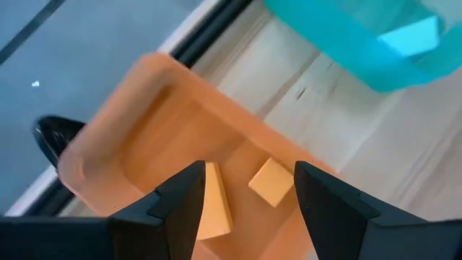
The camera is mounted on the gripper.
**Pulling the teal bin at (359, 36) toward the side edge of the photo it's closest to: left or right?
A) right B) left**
A

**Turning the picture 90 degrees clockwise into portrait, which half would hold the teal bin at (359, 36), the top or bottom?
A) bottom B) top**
A

